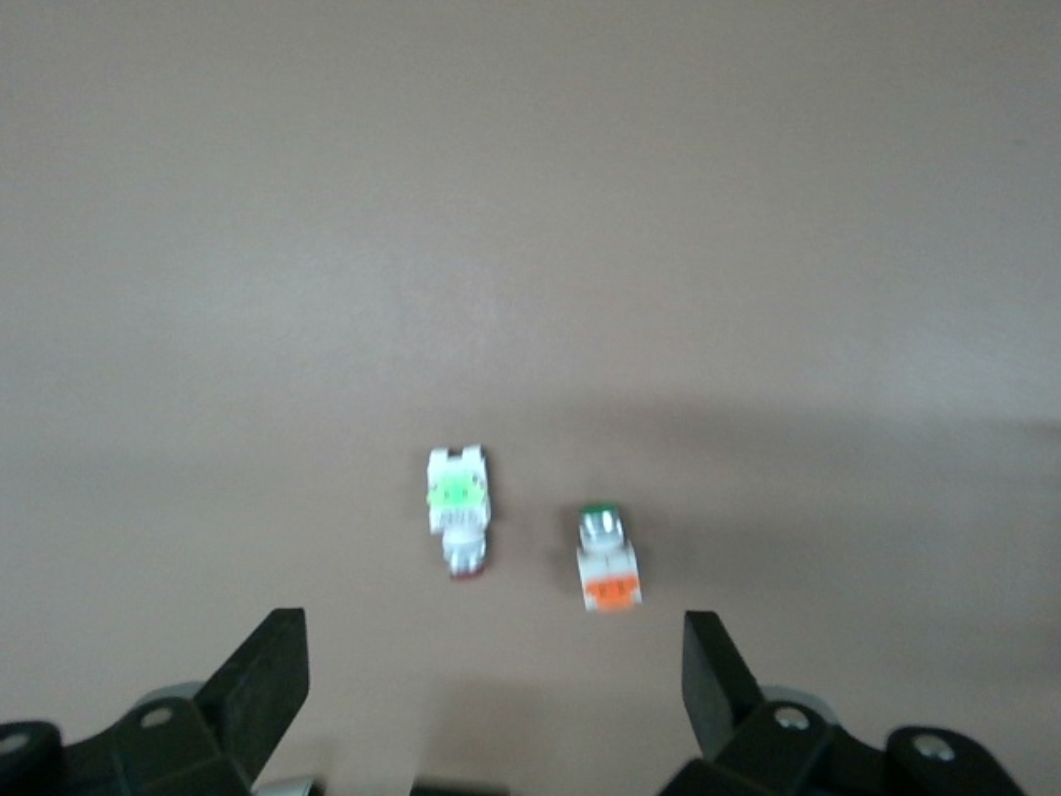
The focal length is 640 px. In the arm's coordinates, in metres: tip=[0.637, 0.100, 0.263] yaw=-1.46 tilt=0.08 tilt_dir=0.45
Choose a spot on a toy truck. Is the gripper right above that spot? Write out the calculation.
Toy truck: at (460, 506)
Spot straight below the gripper: (532, 492)
Gap right in the image: about -0.047 m
Gap up in the image: about -0.005 m
Image right, in the arm's axes = (cos(yaw), sin(yaw)) = (cos(-1.46), sin(-1.46)) = (0.111, -0.994)
Image up, in the arm's axes = (-sin(yaw), cos(yaw)) = (0.994, 0.111)
Move = gap right * image right + gap up * image up = -0.047 * (0.111, -0.994) + (-0.005) * (0.994, 0.111) = (-0.010, 0.046) m
New position = tip + move = (0.637, 0.100) + (-0.010, 0.046) = (0.627, 0.146) m
Distance to move = sqrt((-0.010)^2 + 0.046^2) = 0.047 m
Lined up (within 0.02 m)? 0.047 >= 0.02, so no
